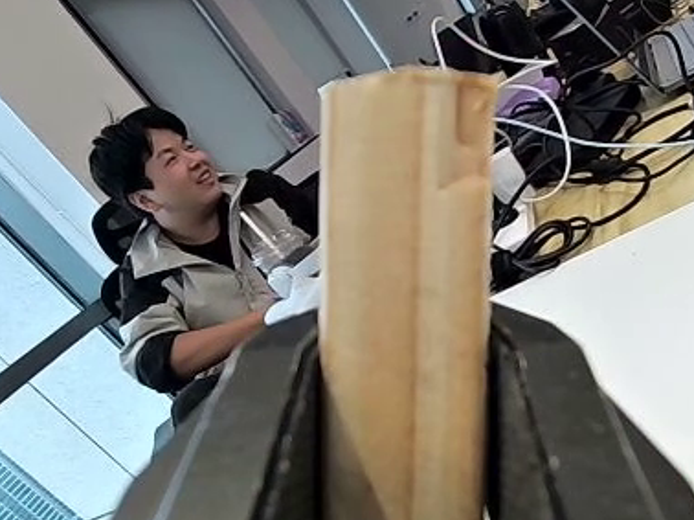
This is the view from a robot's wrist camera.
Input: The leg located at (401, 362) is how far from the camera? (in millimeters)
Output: 71 millimeters
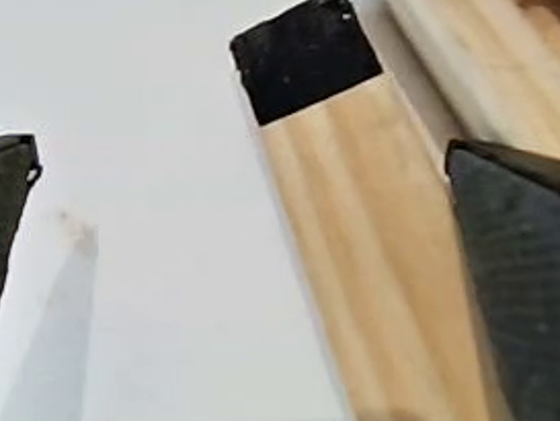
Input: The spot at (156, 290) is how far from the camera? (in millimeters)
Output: 123 millimeters
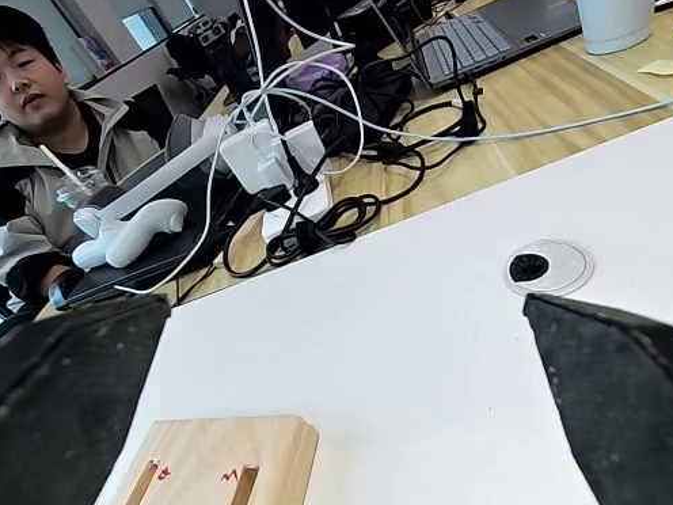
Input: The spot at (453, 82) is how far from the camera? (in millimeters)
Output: 640 millimeters
